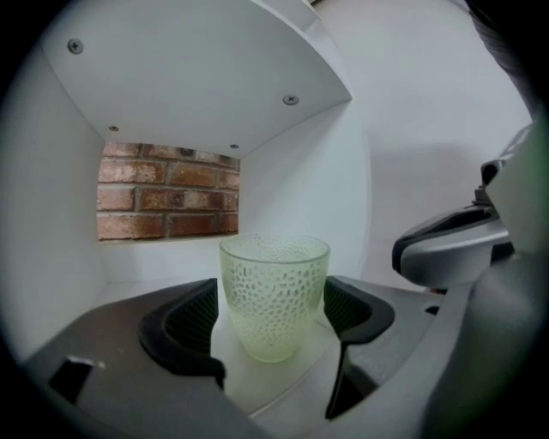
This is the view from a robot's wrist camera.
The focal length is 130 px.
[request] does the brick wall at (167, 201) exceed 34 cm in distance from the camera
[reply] No.
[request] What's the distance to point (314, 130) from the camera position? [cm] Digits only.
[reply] 12.0
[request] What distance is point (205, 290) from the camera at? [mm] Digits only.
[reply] 77
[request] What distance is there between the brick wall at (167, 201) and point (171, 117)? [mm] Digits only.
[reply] 170
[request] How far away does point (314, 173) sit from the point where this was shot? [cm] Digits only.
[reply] 12.6
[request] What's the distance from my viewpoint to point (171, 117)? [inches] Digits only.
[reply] 4.5
